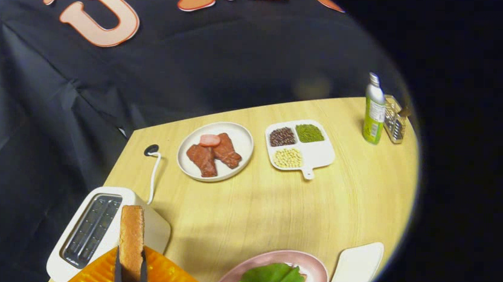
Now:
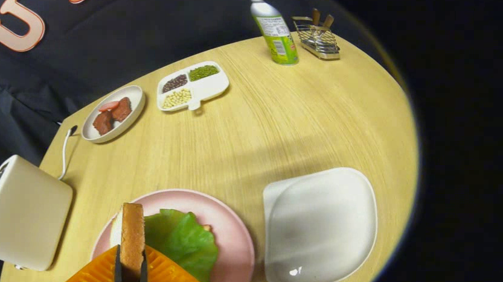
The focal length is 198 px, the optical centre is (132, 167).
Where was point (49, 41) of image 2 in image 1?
[138, 43]
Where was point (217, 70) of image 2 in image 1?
[322, 135]
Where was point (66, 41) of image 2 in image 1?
[159, 48]
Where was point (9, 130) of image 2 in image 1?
[67, 127]
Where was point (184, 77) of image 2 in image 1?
[291, 132]
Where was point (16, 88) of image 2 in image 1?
[82, 84]
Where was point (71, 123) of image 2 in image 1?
[148, 140]
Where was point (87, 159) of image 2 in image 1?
[183, 194]
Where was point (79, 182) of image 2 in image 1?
[175, 218]
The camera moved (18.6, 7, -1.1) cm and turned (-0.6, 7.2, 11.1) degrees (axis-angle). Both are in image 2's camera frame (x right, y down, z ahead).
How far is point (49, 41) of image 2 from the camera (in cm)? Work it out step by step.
Same point in image 1: (138, 43)
Lens distortion: too large to triangulate
Estimated depth ≈ 59.8 cm
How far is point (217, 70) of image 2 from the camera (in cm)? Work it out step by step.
Same point in image 1: (322, 135)
Lens distortion: too large to triangulate
Estimated depth ≈ 34.3 cm
